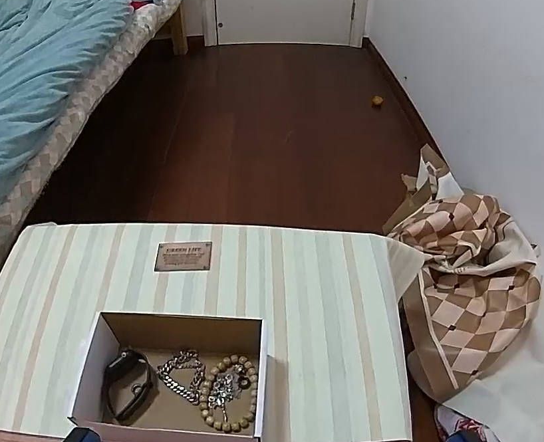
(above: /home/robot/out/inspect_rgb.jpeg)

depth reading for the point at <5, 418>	36.6 cm
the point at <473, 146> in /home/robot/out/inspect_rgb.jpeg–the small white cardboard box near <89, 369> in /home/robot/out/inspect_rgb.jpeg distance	119.3 cm
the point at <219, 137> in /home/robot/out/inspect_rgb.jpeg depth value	157.5 cm
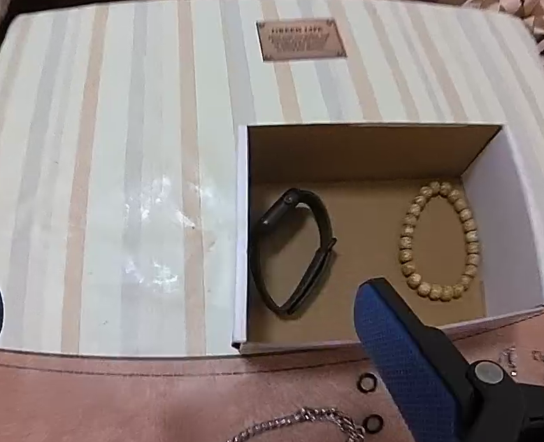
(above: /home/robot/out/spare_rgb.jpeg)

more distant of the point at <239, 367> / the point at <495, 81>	The point at <495, 81>
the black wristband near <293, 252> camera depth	28.6 cm
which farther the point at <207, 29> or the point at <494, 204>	The point at <207, 29>
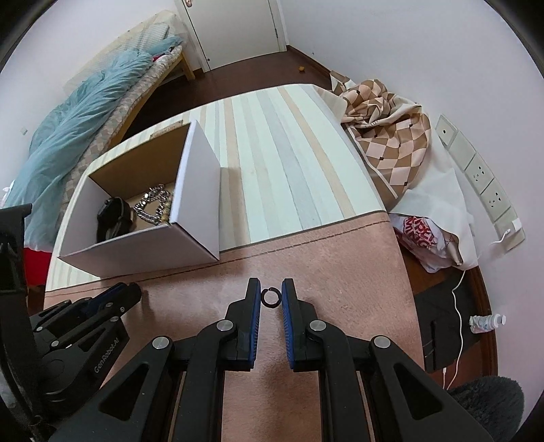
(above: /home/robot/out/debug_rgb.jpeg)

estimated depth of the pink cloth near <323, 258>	16.4 cm
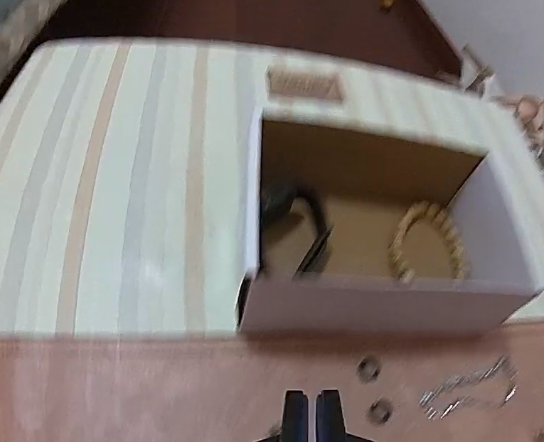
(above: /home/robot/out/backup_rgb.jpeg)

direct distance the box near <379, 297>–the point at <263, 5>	149.1 cm
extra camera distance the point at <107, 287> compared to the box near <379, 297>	3.8 cm
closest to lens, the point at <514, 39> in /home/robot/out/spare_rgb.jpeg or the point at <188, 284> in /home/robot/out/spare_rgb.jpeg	The point at <188, 284> in /home/robot/out/spare_rgb.jpeg
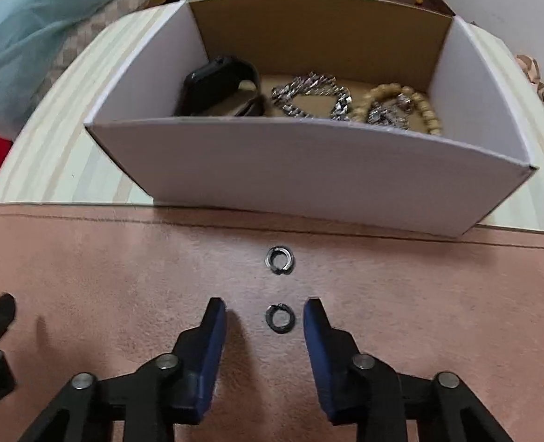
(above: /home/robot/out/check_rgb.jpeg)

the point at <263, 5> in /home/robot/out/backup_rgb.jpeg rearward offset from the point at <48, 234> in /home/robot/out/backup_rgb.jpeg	118.1 cm
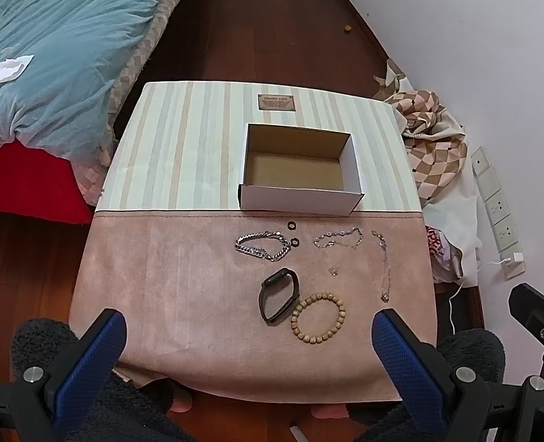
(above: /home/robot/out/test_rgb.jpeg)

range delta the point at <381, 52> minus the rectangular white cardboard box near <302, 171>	96.2 cm
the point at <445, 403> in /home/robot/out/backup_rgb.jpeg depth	25.1 cm
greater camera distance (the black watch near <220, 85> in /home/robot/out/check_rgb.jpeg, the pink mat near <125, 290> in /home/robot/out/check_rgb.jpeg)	The black watch
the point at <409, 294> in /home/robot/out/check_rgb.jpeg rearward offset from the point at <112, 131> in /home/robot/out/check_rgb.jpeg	2.8 cm
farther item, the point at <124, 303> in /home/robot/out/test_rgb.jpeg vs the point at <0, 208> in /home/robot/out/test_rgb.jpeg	The point at <0, 208> in /home/robot/out/test_rgb.jpeg
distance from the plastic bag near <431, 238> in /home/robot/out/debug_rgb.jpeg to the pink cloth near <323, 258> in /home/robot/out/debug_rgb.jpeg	42.2 cm
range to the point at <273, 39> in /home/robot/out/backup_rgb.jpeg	131.7 cm
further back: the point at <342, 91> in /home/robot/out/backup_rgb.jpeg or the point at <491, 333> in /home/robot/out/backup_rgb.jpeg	The point at <342, 91> in /home/robot/out/backup_rgb.jpeg
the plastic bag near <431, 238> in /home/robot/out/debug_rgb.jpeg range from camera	40.0 cm
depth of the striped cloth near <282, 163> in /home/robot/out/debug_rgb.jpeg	22.0 cm
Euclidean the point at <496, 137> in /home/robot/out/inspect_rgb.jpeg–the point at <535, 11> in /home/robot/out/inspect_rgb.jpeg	39.3 cm
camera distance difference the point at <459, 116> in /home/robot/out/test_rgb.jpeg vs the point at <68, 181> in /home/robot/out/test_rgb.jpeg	37.6 cm
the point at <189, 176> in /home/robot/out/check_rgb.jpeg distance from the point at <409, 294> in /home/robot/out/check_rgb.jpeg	11.8 cm
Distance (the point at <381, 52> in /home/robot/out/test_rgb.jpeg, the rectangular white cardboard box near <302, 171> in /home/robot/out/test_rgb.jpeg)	144.8 cm
